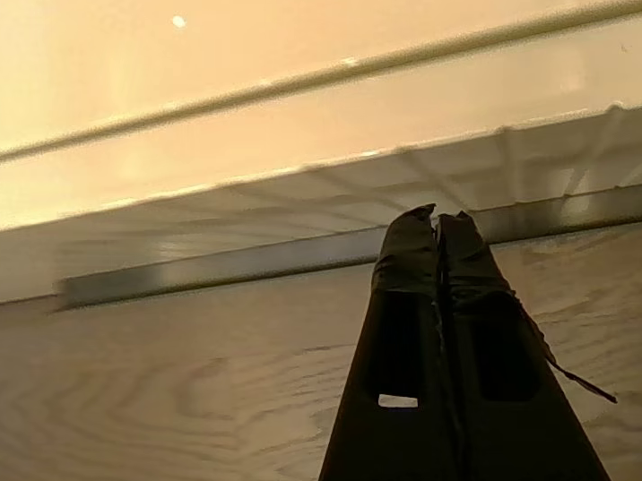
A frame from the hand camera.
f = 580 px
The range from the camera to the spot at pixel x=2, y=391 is 70.3 centimetres.
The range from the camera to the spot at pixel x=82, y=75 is 23.4 centimetres.
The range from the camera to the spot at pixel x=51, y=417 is 67.9 centimetres.
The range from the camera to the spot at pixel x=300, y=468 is 57.1 centimetres.
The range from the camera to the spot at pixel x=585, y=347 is 48.6 centimetres.
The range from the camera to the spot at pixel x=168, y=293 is 63.2 centimetres.
